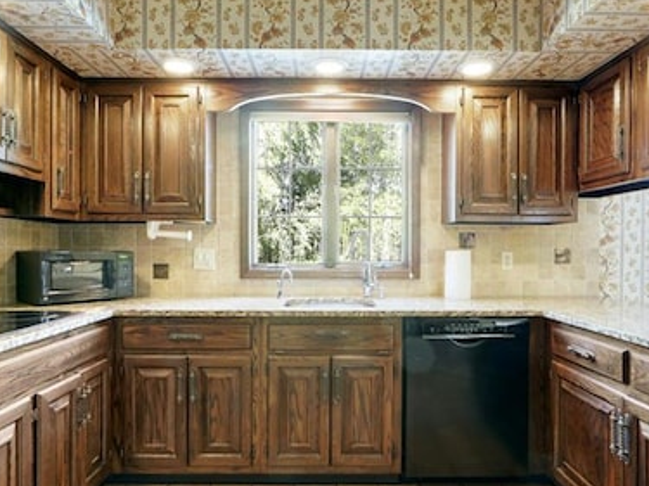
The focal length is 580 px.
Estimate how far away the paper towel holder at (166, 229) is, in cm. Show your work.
Endpoints: (146, 230), (192, 231)
Physical size ≈ 26.8 cm
Size in the image = √((192 − 146)² + (231 − 230)²) = 46 px
Depth = focal length × physical size / size in the image = 580 × 26.8 / 46 = 337.9 cm
